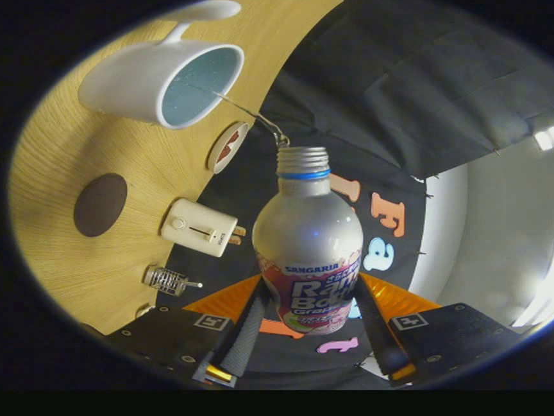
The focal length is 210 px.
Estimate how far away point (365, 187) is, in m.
1.086
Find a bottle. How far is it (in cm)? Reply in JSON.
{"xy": [308, 233], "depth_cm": 9.6}
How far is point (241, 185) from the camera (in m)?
0.869
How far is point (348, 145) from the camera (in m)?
1.073
